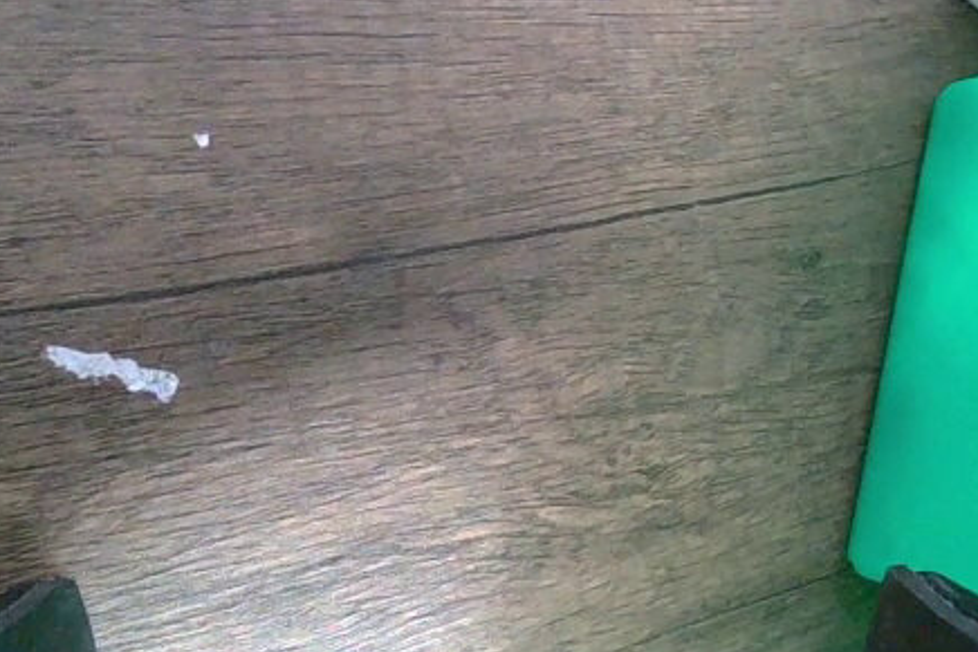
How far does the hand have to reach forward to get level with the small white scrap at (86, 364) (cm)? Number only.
1.6
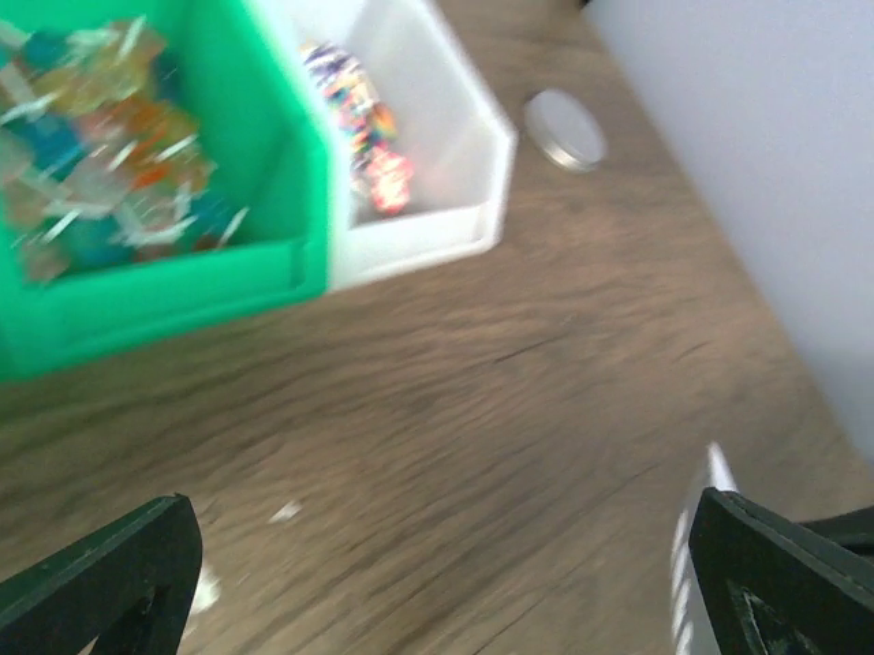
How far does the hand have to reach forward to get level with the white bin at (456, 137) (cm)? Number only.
26.0
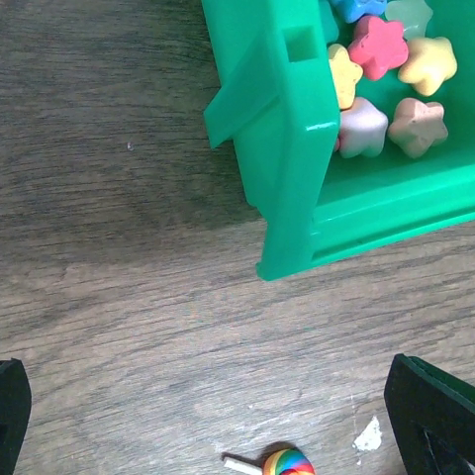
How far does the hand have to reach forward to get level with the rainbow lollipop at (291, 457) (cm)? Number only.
3.6
